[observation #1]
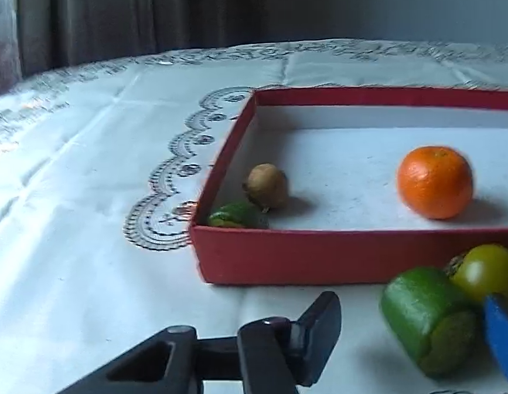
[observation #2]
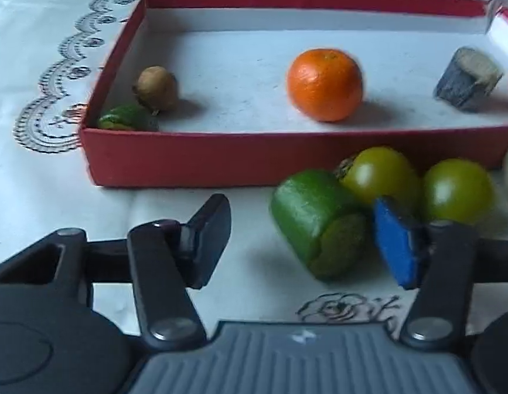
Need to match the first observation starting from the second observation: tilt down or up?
Up.
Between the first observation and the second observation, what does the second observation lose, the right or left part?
Left.
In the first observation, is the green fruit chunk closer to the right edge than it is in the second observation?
Yes.
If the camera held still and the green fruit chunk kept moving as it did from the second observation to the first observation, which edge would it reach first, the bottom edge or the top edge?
The bottom edge.
